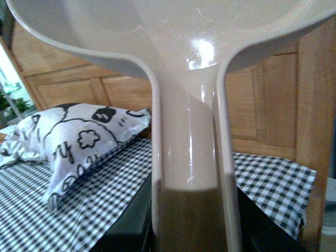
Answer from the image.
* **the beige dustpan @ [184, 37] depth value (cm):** 15.8
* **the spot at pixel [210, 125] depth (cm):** 9.6
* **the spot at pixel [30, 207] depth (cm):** 57.2
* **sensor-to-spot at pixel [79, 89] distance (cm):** 89.0
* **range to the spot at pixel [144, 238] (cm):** 6.3
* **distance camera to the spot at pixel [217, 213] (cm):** 8.3
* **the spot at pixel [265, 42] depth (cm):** 8.6
